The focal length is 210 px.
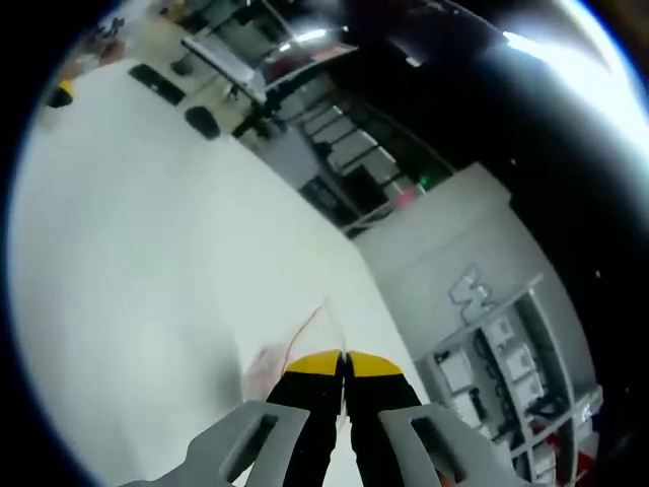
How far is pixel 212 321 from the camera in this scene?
18.3cm

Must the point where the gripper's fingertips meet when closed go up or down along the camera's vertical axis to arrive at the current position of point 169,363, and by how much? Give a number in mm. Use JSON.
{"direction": "down", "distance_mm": 33}

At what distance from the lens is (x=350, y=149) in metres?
3.940

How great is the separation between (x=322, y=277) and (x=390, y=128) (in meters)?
4.222

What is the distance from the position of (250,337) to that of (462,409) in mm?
2391

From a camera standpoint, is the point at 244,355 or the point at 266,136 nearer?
the point at 244,355

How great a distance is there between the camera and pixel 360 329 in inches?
20.28

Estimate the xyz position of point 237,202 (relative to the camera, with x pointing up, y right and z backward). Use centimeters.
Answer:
(8.9, -17.6, -34.5)

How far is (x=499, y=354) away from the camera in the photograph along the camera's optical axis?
1.352 metres

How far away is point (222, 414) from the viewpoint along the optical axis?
0.126 meters

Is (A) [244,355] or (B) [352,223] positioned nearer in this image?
(A) [244,355]

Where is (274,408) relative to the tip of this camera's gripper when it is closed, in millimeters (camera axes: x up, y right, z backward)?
(4, -32, 72)

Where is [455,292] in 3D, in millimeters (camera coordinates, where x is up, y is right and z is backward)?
(-478, 1414, -2280)

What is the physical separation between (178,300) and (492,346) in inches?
85.25

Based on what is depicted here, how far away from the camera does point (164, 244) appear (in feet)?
0.559

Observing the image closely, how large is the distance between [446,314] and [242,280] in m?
2.541

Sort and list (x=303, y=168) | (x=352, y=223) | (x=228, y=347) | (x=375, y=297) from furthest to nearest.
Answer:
(x=352, y=223) > (x=303, y=168) > (x=375, y=297) > (x=228, y=347)

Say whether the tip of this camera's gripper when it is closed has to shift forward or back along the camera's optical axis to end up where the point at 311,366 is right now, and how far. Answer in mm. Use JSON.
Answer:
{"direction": "back", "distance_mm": 42}

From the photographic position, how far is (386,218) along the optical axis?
2.795 meters

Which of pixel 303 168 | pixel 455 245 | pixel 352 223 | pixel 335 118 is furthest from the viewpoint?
pixel 335 118

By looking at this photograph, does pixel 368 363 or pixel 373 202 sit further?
pixel 373 202

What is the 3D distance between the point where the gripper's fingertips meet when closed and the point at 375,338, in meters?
0.488

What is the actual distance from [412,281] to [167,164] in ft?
8.650

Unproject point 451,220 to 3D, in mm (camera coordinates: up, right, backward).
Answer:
(401, 1425, -2412)

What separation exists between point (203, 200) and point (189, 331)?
0.190 meters

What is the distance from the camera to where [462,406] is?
1495mm

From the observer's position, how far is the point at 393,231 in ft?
8.856
